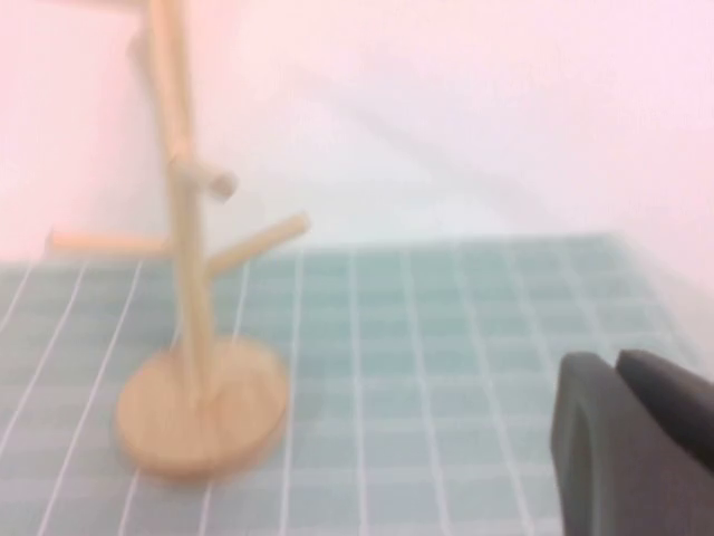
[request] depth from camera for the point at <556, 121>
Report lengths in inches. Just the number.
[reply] 22.1
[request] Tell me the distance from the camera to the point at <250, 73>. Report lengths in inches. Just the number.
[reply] 20.9
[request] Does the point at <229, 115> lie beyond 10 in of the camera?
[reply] Yes.
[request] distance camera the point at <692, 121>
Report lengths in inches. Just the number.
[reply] 22.2
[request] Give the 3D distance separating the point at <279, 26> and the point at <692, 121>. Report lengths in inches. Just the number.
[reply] 13.6
